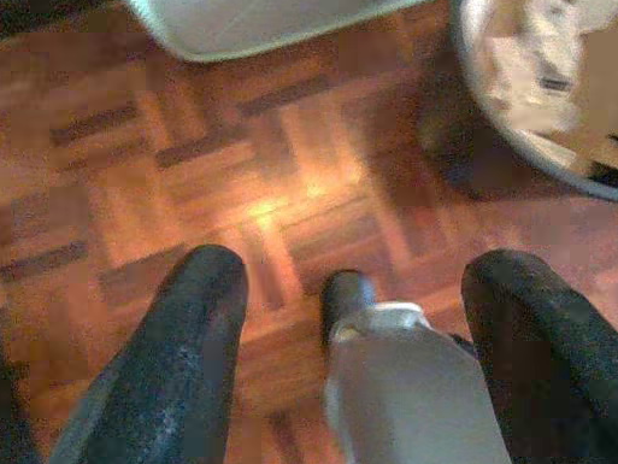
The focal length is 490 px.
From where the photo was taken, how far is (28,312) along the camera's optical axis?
0.62 m

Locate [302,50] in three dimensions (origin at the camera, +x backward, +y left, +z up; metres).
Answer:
(-0.640, 0.008, 0.238)

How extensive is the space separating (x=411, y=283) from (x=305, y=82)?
297 mm

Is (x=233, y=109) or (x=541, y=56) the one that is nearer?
(x=541, y=56)

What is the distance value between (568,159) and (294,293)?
34.9 cm

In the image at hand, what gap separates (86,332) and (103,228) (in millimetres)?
135

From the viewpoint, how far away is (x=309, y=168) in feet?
2.10

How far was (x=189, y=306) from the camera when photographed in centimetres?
7.4

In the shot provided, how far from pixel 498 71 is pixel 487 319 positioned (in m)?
0.47

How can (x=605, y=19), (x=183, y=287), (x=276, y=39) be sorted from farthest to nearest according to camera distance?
(x=276, y=39) → (x=605, y=19) → (x=183, y=287)

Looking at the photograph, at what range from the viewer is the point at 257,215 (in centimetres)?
62.9

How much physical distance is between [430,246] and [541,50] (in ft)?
0.85

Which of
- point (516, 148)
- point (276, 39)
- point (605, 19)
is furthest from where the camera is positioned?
point (276, 39)

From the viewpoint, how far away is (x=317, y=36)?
642 mm

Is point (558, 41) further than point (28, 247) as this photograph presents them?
No

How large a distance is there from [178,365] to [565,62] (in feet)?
1.75

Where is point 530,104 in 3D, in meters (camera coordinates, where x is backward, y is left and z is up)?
(-0.492, -0.228, 0.131)

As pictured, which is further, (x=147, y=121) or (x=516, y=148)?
(x=147, y=121)

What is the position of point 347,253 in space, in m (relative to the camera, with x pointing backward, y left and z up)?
(-0.625, -0.049, -0.029)

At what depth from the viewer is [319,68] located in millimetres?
641

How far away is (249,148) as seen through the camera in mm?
635

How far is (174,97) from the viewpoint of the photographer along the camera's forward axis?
0.64m

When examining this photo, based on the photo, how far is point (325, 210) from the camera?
0.63 meters
